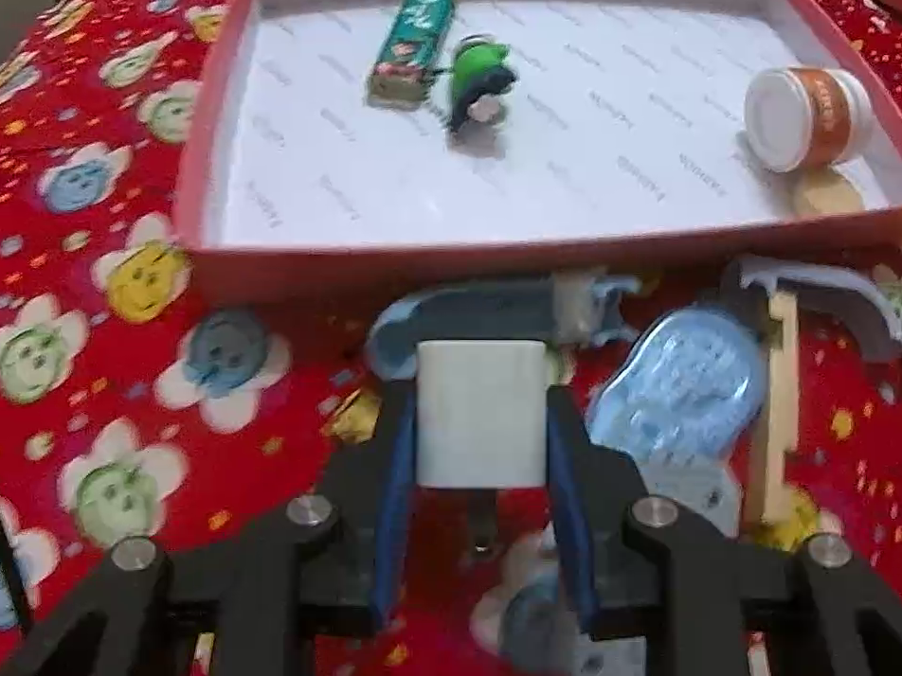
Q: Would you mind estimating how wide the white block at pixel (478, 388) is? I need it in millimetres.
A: 25 millimetres, roughly.
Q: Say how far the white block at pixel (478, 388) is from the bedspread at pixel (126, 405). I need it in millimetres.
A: 114 millimetres
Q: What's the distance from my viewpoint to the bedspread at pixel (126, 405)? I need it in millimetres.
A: Somewhere near 148 millimetres.
